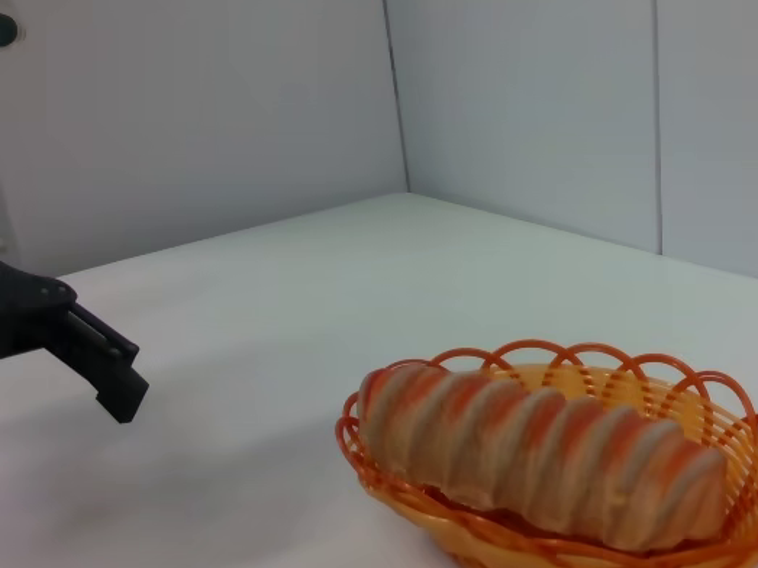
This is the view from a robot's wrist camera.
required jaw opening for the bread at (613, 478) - 47 millimeters
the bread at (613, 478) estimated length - 142 millimeters
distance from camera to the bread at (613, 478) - 299 millimeters
